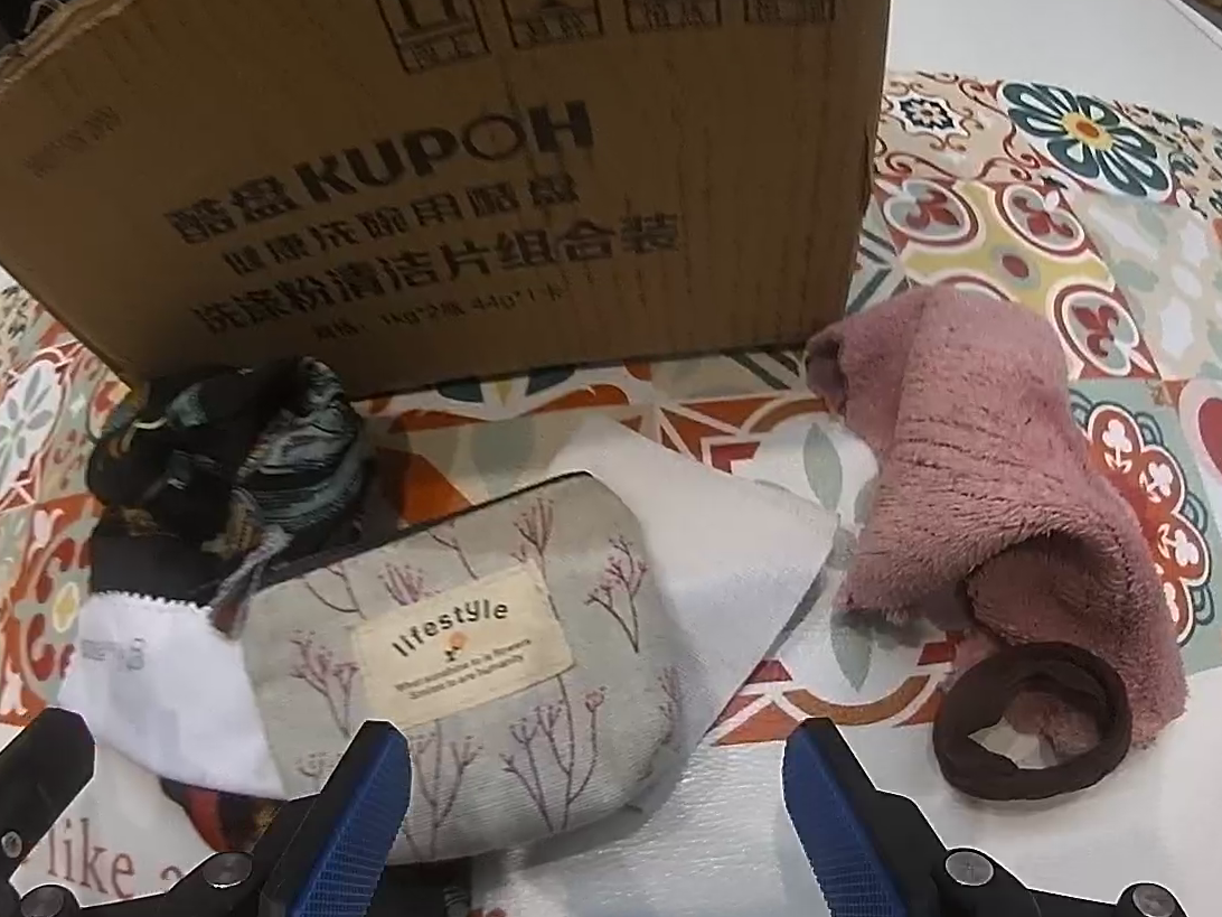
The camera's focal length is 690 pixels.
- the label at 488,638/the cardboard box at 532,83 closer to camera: cardboard box
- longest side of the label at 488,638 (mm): 47
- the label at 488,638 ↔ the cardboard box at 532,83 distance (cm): 12.0
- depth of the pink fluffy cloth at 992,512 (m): 0.122
